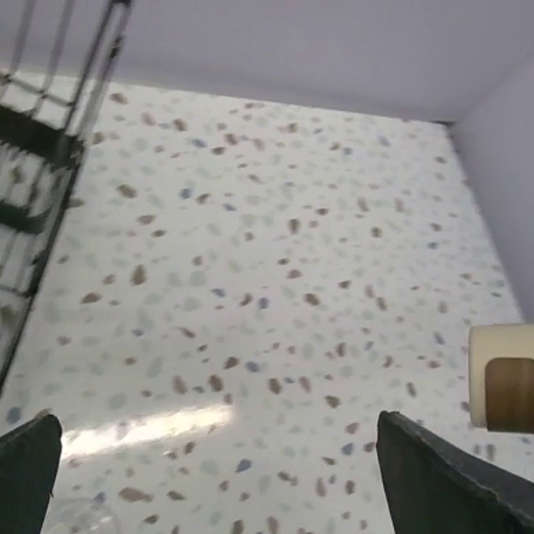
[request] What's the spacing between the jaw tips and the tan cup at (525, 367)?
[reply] 0.220 m.
